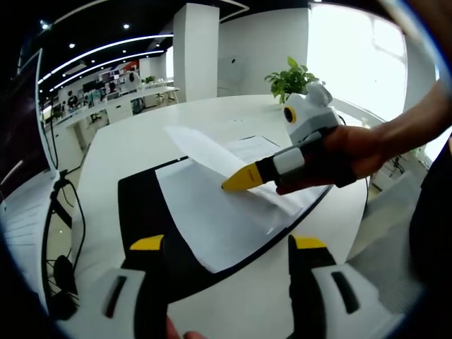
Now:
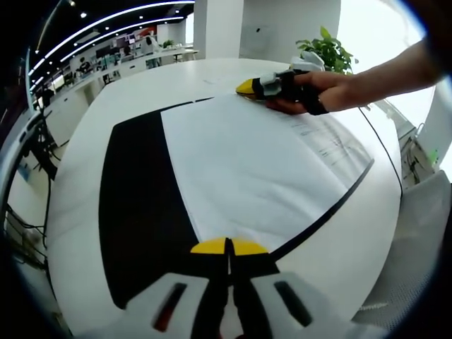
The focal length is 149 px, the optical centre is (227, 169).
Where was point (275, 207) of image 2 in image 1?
[238, 238]
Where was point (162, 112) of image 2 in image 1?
[156, 171]
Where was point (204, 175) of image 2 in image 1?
[192, 221]
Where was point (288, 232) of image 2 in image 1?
[248, 252]
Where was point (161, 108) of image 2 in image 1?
[154, 166]
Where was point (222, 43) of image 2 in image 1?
[201, 79]
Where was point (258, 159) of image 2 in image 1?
[227, 207]
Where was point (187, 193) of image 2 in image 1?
[183, 233]
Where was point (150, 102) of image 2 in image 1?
[144, 159]
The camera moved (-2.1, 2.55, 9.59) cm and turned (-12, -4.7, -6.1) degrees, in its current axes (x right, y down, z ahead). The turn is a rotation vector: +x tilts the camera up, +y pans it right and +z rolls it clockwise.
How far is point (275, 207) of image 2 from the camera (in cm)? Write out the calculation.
In image 1: (238, 238)
Lens distortion: too large to triangulate
Depth ~ 14.2 cm
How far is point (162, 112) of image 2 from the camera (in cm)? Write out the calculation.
In image 1: (156, 171)
Lens distortion: too large to triangulate
Depth ~ 26.5 cm
